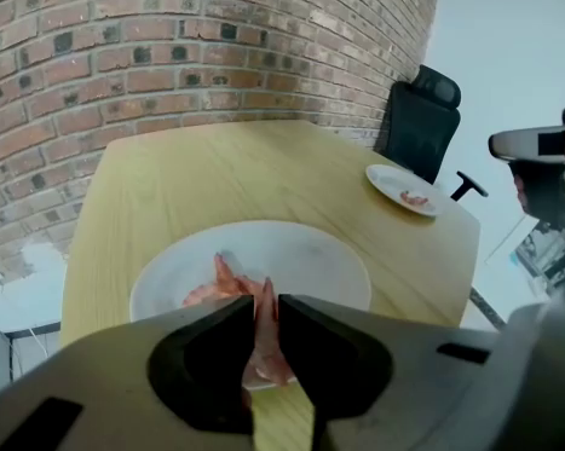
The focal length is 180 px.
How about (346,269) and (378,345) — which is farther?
(346,269)

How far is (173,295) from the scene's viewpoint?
0.389 ft

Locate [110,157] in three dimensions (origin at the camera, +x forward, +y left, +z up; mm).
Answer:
(246, 327, 123)

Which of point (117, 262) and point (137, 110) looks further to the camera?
point (137, 110)

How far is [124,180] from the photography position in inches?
8.07

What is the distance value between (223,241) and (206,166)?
166 millimetres

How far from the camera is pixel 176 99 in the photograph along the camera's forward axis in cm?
33.9

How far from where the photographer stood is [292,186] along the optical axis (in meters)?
0.25

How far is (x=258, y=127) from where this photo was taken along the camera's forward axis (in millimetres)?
450

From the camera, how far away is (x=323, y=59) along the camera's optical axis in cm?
48.1

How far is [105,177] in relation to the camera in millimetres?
204

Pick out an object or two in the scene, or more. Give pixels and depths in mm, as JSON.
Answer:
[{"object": "plate", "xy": [322, 264], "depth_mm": 161}]

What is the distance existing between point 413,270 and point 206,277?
0.678 feet

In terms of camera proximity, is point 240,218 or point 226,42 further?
point 226,42

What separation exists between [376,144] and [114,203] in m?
1.34

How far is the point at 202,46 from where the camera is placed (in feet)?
0.93

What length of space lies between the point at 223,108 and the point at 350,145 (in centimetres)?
36.6

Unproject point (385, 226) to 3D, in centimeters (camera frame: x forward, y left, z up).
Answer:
(22.4, -13.3, -0.4)
